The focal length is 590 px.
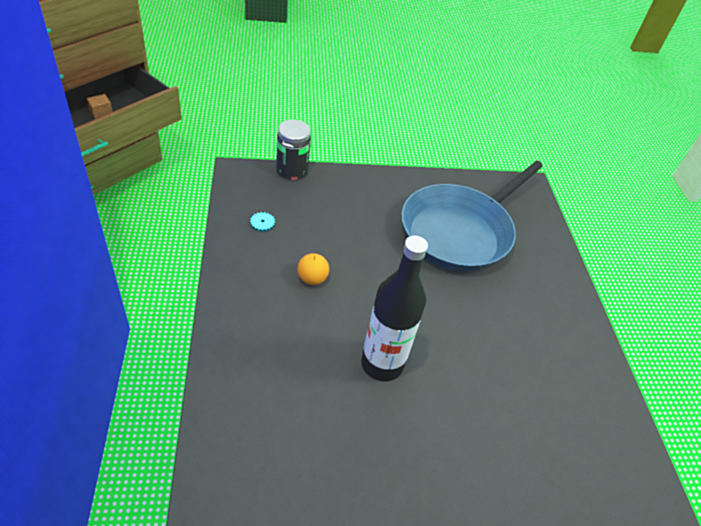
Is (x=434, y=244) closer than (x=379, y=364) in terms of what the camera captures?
No

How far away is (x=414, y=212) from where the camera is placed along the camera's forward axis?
1.275 m

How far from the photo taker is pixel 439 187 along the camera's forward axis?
4.265 feet

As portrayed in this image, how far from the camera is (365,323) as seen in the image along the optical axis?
1.082 metres

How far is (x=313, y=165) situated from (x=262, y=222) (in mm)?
223

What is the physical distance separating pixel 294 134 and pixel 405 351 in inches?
21.57

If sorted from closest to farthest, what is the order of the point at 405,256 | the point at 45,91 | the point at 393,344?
the point at 405,256
the point at 393,344
the point at 45,91

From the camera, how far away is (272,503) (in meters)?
0.849

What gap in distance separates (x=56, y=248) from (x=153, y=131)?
90.9 centimetres

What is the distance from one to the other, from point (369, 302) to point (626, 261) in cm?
157.0

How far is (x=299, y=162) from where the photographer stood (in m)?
1.283

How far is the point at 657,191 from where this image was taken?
103.02 inches

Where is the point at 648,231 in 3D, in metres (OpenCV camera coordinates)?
(1.230, -0.132, 2.430)

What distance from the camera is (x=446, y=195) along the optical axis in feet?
4.295

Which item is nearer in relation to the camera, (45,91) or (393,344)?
(393,344)

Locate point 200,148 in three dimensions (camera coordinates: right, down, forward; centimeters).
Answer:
(-62.5, -47.6, 245.2)

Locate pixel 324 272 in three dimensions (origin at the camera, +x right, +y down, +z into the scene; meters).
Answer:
(-0.048, 0.017, 1.098)

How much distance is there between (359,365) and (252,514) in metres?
0.300

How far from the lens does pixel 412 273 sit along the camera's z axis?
0.828 metres

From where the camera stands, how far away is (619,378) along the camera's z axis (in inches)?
41.90

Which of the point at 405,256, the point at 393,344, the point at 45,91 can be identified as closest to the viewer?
the point at 405,256

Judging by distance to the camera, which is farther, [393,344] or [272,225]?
[272,225]

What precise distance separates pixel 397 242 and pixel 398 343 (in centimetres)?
35.5
